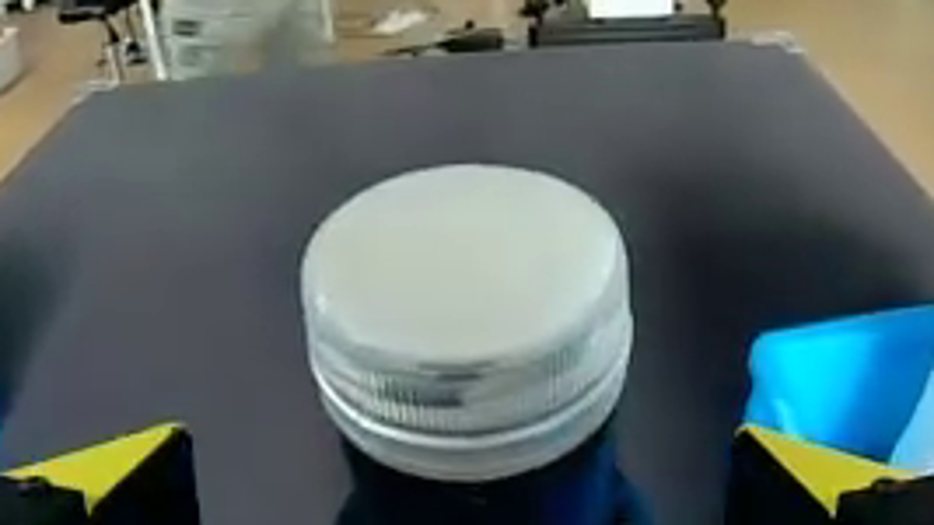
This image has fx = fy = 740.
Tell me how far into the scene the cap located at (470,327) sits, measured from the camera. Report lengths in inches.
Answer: Roughly 3.0 inches
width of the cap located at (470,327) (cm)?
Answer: Roughly 3.6 centimetres
